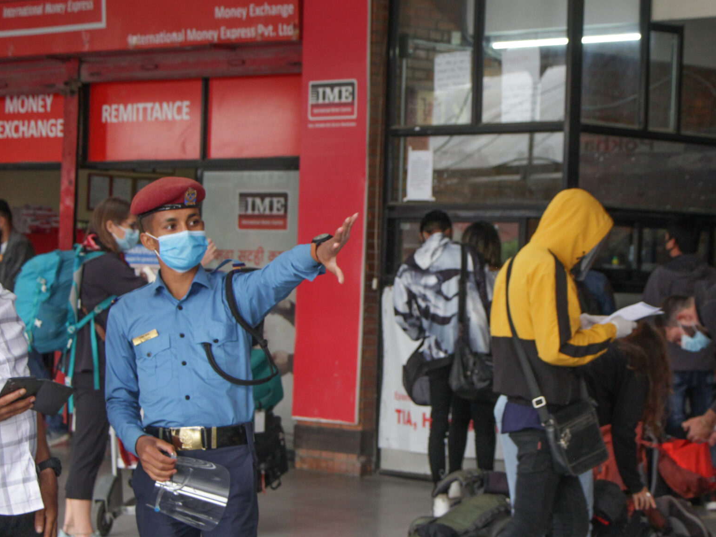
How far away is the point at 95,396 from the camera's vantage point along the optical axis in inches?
243

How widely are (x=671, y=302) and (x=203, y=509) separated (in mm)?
4259

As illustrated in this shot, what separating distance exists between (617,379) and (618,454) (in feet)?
1.02

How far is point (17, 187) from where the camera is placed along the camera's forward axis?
41.8ft

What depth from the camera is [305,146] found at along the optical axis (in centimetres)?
929

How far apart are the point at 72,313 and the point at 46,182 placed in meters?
6.89

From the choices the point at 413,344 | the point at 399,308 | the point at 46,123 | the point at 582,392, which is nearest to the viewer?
the point at 582,392

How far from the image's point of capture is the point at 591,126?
831 cm

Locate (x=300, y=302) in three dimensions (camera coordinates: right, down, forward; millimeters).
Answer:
(-434, 261, 9247)

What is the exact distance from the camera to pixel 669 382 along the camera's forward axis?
536 centimetres

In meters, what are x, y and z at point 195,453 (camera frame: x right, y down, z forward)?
(-0.45, 0.51, 3.40)

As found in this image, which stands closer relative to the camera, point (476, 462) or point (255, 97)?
point (476, 462)

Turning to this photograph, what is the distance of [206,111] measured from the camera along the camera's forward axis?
403 inches

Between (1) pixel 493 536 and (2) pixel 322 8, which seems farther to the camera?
(2) pixel 322 8

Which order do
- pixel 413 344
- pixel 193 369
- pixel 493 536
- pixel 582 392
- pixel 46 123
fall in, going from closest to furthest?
pixel 193 369 < pixel 582 392 < pixel 493 536 < pixel 413 344 < pixel 46 123

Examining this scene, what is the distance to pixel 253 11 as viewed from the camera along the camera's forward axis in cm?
955

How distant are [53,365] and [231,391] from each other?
638cm

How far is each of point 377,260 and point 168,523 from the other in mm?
5690

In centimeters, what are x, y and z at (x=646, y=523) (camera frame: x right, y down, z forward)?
(130, 115, 538)

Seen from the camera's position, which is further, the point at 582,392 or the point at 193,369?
the point at 582,392

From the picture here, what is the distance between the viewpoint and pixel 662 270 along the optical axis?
8.09m

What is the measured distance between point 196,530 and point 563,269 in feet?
5.92

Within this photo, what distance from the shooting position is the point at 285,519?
7468mm
